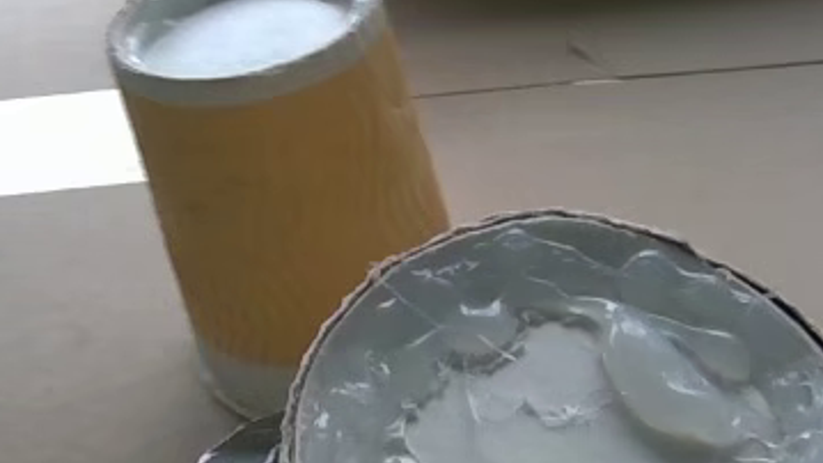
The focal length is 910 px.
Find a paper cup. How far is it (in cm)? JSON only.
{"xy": [255, 65], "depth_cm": 16.8}
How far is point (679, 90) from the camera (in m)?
0.28
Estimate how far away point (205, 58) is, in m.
0.17
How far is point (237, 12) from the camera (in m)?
0.19
